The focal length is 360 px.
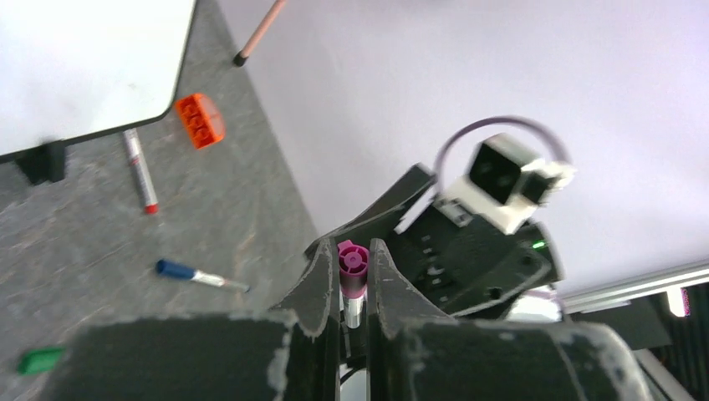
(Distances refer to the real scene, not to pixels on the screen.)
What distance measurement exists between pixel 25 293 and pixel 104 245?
6.8cm

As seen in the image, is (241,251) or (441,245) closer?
(441,245)

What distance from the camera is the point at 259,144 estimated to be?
2.135ft

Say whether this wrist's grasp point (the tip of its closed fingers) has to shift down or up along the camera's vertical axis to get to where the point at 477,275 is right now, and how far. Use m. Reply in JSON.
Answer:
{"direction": "down", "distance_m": 0.029}

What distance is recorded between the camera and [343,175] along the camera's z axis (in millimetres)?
772

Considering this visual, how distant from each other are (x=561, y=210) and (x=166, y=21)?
0.75 meters

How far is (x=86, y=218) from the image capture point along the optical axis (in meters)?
0.29

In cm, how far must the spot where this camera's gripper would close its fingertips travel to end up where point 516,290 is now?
13.2

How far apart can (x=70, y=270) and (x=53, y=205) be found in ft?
0.17

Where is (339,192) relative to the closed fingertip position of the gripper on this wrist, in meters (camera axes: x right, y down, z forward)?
(-0.043, -0.039, 0.634)

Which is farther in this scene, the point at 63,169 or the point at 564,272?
the point at 564,272

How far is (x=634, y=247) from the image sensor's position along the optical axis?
2.470ft

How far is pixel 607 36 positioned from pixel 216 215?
0.72 meters

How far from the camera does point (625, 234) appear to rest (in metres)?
0.75

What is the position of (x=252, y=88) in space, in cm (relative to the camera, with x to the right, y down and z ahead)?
(-20.8, -21.9, 69.6)

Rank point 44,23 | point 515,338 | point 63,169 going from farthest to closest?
point 63,169 > point 44,23 > point 515,338

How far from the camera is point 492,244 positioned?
0.25 m

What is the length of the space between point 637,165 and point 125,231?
2.776 ft

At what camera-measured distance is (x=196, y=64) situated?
52.9 centimetres

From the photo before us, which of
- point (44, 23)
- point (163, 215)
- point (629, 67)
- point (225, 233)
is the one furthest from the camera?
point (629, 67)

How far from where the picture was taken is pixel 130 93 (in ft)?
1.02

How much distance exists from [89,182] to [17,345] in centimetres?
13.5

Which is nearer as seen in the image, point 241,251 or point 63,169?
point 63,169

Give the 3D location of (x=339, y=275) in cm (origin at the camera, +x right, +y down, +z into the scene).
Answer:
(-0.6, 2.1, 10.4)

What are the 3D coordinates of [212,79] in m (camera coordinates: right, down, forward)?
(-0.231, -0.191, 0.562)

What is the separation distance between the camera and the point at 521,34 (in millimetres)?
651

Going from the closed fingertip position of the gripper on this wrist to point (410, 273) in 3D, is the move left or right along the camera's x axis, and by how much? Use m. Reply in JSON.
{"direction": "right", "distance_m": 0.038}
